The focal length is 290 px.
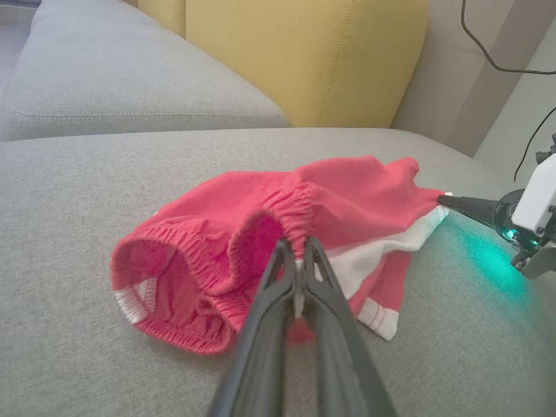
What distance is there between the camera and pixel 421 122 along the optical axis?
70.9cm

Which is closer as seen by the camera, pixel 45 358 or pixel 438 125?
pixel 45 358

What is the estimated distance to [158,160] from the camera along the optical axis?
30.7cm

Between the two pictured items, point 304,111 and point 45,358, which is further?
point 304,111

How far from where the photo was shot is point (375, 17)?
553 mm

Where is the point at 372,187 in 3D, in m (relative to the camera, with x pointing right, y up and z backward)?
(0.075, 0.017, -0.222)

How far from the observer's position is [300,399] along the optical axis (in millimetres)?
150

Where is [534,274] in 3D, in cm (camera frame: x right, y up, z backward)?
(21.8, -5.7, -22.3)

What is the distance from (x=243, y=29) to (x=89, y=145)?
0.70 metres

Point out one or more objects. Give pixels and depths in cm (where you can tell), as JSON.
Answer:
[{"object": "garment", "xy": [332, 203]}, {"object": "yellow back cushion", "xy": [303, 58], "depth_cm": 63.2}]

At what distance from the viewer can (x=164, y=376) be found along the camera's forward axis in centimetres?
14.8

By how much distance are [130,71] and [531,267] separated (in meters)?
0.71

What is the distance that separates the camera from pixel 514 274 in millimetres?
277

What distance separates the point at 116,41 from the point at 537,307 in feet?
3.39

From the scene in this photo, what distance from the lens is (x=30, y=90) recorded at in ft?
1.54

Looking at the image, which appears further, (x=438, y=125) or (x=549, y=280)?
(x=438, y=125)

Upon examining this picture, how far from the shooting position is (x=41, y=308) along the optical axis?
16.2 centimetres

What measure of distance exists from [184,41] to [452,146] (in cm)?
96.4
